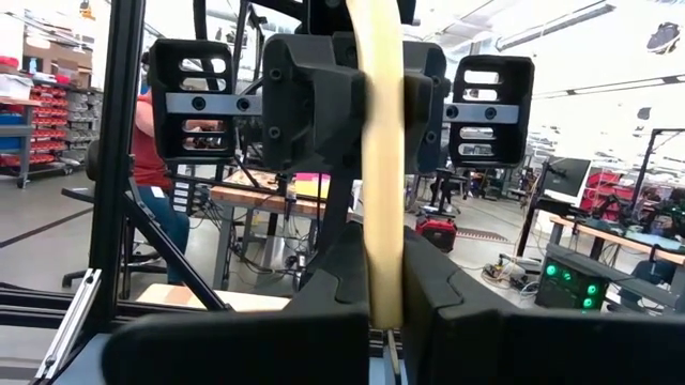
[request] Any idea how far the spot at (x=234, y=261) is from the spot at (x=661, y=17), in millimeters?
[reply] 5429 mm.
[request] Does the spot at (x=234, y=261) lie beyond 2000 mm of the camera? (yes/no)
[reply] Yes.
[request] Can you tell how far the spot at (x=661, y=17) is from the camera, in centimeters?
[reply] 402.5 cm.
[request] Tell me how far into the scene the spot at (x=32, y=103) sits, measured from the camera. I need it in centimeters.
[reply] 430.7 cm.
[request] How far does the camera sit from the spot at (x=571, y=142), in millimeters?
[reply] 4617 mm.
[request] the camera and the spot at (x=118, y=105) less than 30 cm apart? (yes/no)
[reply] No.
